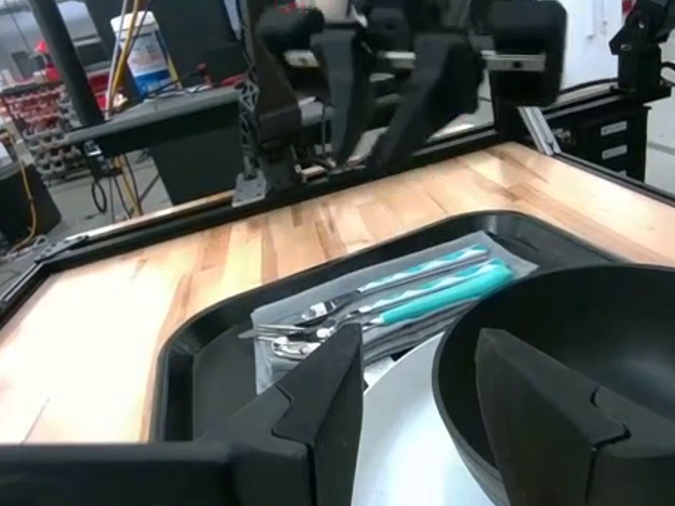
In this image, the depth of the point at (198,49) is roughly 1.4 meters.
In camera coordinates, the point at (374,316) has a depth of 0.4 meters.
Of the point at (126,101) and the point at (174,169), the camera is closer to the point at (126,101).
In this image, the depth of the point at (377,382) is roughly 0.3 meters.
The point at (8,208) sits 3.7 meters from the camera.
